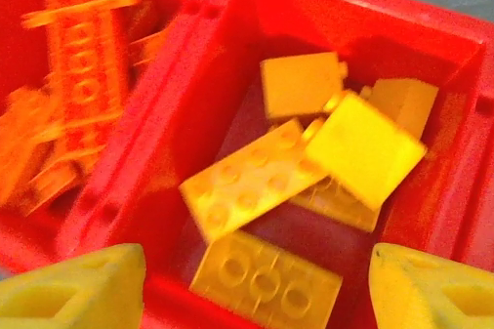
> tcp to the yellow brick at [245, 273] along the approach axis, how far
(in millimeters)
59 millimeters
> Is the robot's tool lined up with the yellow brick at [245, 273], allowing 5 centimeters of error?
no
